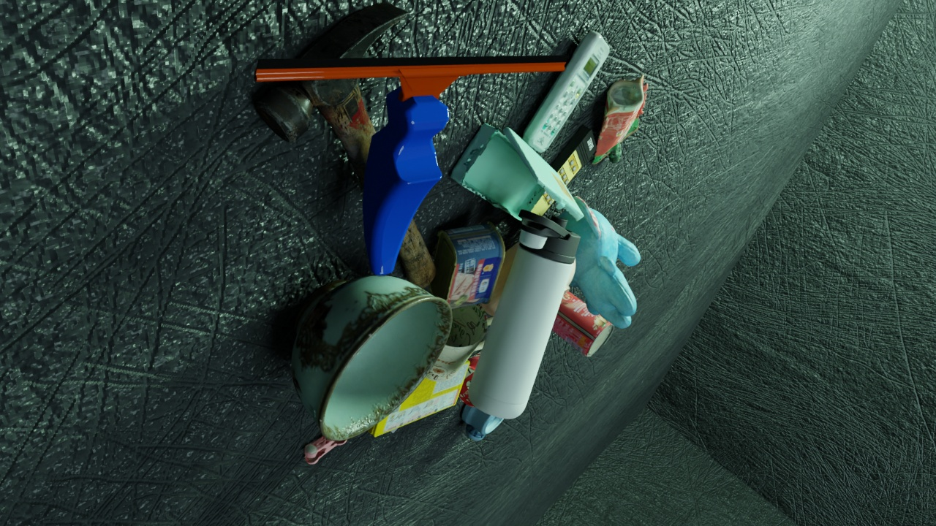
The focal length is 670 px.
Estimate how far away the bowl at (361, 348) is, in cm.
61.5
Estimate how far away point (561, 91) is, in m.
0.705
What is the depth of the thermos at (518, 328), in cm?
73.9
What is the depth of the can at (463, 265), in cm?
72.9
